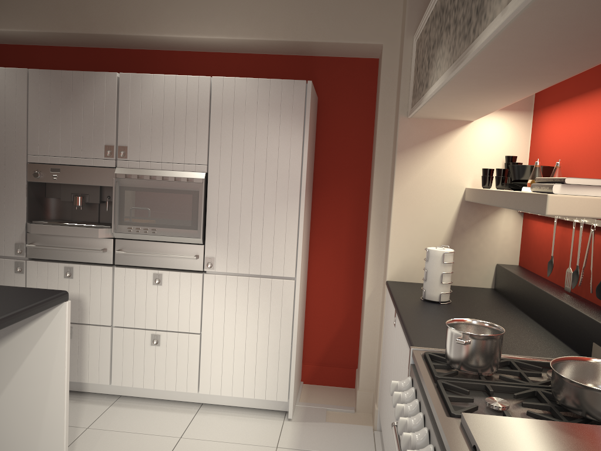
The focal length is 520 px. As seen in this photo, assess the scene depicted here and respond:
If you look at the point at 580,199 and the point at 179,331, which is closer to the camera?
the point at 580,199

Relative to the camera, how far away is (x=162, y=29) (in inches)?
145

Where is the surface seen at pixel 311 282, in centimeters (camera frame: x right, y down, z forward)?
(9, 48, 417)

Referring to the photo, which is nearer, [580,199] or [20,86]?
[580,199]

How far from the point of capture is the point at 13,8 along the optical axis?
3763mm

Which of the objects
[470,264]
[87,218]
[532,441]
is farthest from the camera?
[87,218]

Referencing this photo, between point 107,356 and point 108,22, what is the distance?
2.35 meters

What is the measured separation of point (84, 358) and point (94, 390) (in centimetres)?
30

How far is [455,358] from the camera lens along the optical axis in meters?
1.80

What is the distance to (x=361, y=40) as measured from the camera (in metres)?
3.57

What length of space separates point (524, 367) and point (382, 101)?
2172mm

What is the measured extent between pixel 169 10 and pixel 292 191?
158 centimetres

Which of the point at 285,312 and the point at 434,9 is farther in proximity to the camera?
the point at 285,312

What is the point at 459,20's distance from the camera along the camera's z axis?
190 cm

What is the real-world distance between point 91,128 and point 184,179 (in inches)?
28.4

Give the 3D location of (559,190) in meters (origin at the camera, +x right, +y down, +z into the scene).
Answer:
(1.01, -0.12, 2.03)

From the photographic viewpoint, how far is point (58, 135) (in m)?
3.50

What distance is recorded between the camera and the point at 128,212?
3478 mm

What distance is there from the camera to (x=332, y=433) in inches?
134

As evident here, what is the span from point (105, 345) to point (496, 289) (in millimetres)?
2638

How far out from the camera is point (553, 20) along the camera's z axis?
126 centimetres

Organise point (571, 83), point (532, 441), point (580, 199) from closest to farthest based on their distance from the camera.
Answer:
point (532, 441), point (580, 199), point (571, 83)

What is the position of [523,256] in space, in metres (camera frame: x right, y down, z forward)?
(1.39, 0.21, 3.25)
